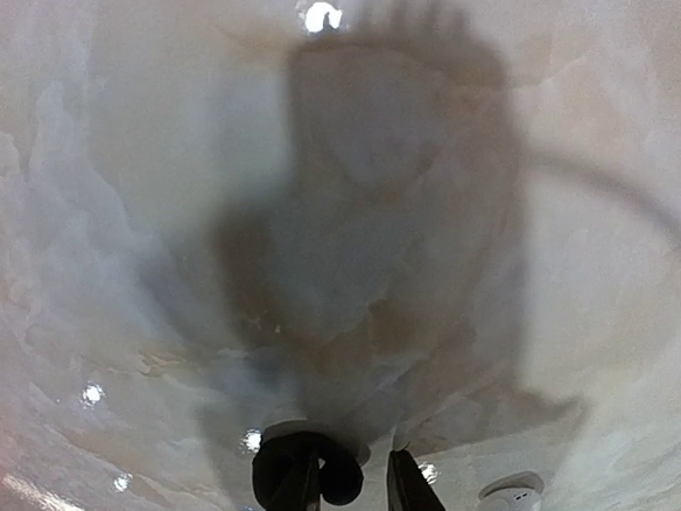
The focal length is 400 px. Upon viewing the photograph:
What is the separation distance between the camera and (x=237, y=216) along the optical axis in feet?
0.229

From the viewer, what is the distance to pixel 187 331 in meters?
0.082

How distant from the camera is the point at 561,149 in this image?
0.202 ft

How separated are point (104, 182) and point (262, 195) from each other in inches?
1.30

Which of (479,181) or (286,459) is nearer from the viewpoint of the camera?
(479,181)

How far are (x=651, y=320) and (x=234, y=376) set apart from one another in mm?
102

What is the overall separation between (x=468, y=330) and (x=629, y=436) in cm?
8.0

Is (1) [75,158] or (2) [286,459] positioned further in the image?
(2) [286,459]

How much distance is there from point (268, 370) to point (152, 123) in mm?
56

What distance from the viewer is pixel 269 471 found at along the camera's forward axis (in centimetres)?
9.4

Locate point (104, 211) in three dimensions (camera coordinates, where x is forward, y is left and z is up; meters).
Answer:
(0.070, 0.048, 0.009)

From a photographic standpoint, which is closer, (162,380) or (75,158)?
(75,158)

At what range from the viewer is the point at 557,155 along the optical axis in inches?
2.44

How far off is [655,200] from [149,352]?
0.118 metres

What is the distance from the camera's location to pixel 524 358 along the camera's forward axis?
0.266 feet

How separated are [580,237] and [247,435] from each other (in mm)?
92

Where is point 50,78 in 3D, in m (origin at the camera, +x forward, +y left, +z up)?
(0.059, 0.057, 0.035)

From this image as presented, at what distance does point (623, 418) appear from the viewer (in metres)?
0.091

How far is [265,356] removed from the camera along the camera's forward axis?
0.083 meters

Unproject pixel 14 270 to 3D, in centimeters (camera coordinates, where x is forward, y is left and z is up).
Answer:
(7.8, 8.3, -0.3)

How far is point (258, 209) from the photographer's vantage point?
0.069m
